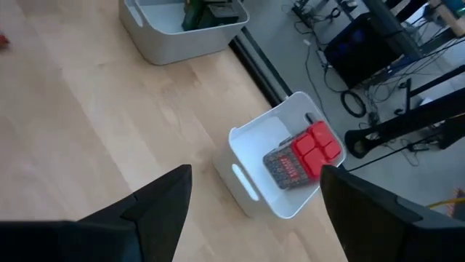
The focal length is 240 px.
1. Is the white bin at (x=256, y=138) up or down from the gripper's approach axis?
down
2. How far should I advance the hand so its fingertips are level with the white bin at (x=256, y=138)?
about 11.6 inches
